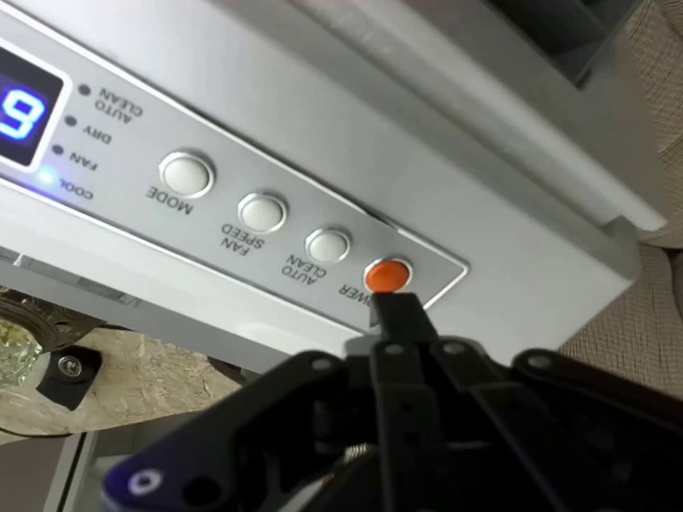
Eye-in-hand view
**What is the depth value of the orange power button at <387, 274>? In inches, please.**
7.5

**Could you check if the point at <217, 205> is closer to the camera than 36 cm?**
Yes

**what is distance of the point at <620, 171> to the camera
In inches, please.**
7.6

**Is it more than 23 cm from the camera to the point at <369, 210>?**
No

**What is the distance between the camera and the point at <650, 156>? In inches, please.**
8.3

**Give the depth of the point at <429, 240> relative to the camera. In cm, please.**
18.5

